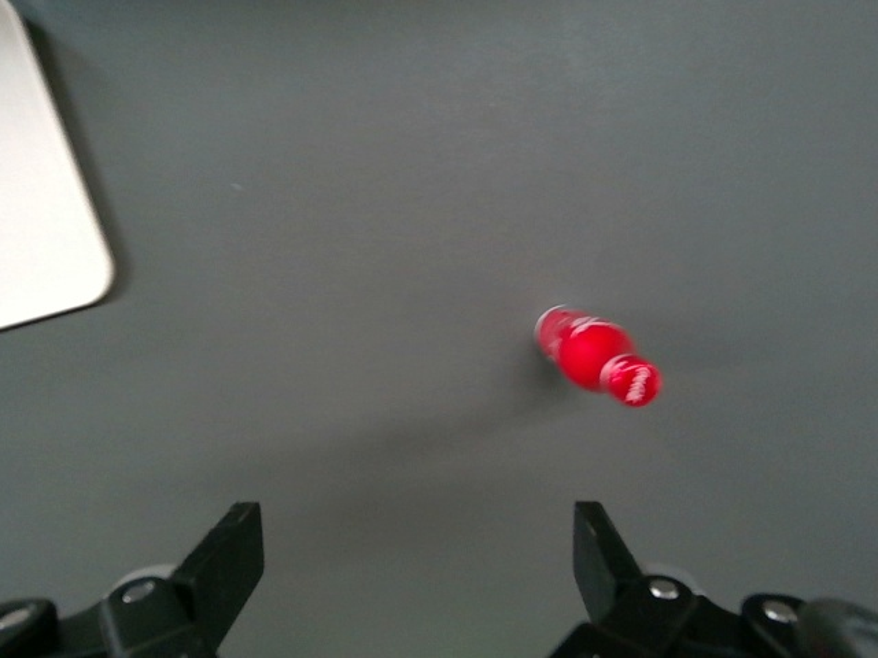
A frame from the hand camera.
Q: After going 48 cm forward, am I still short of the bottle?
A: no
Q: What lateral and vertical jog brings the TCP onto the line toward the bottle? In centimetres, please. Answer in a sentence.
A: You point straight at the bottle after moving 10.3 cm right and 1.6 cm up.
